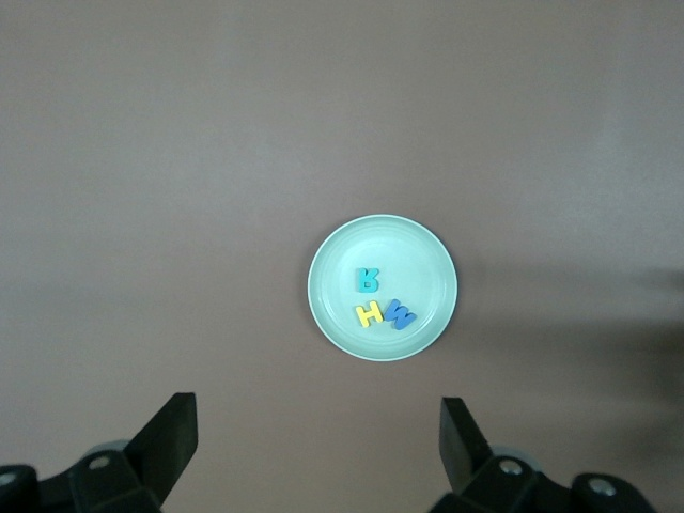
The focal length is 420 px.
[request] I need the actual distance from the mint plate at pixel column 332, row 310 to point column 451, row 203, not the on-screen one.
[reply] Approx. 219 millimeters
[request] How far is the mint plate at pixel column 332, row 310 from where the picture was taken?
[reply] Approx. 580 millimeters
[request] Compute the depth of point column 125, row 180 in camera coordinates.
[reply] Approx. 592 millimeters
[request] Estimate the camera's range to point column 451, row 203.
[reply] Approx. 562 millimeters
[request] Between point column 556, row 424 and point column 239, row 28, what's the distance?
[reply] Approx. 704 millimeters
